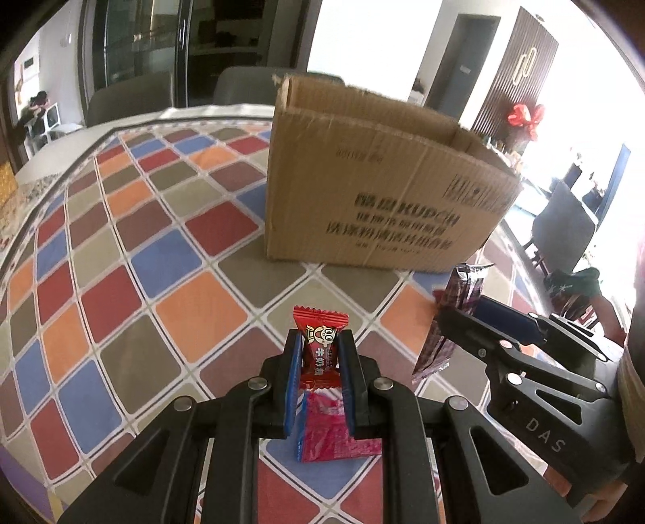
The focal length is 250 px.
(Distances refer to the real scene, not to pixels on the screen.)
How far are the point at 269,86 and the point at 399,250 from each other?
2.018 ft

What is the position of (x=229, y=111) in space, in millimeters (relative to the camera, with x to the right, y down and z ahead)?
(-225, -408, 496)

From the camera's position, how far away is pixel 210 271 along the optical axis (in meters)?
0.227

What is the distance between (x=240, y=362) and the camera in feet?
0.602

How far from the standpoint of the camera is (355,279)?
0.254 m

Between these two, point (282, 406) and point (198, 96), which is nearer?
point (282, 406)

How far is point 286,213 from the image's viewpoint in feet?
0.639

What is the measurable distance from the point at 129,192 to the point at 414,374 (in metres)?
0.418

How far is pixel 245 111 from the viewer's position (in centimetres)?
50.5

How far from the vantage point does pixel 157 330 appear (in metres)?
0.181

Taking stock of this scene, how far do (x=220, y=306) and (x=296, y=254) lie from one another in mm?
88

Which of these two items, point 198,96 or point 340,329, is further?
point 198,96

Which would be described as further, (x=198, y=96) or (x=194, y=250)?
(x=198, y=96)

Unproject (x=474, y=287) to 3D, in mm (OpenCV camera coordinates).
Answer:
(98, 8, 135)

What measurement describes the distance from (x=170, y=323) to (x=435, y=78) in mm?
3800

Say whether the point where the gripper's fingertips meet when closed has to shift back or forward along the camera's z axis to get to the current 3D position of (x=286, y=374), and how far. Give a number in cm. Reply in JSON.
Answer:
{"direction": "back", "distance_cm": 4.2}

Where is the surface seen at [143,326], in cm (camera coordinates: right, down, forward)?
(-15.8, 4.7, 17.9)

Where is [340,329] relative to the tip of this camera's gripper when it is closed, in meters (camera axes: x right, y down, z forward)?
(0.011, -0.006, -0.007)

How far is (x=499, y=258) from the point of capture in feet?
1.115

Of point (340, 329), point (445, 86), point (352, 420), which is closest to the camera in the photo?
point (352, 420)

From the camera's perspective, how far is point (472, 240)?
228mm

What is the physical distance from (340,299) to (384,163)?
5.19 inches

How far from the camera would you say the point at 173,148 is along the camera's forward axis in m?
0.356

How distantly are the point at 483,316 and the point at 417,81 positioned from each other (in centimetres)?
396.3

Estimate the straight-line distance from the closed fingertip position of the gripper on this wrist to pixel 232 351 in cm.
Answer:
9.5

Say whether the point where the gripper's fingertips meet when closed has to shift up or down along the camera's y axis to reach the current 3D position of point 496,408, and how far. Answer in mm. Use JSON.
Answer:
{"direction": "down", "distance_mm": 19}

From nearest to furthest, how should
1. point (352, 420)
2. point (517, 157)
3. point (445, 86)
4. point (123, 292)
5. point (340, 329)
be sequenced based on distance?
1. point (352, 420)
2. point (340, 329)
3. point (123, 292)
4. point (517, 157)
5. point (445, 86)
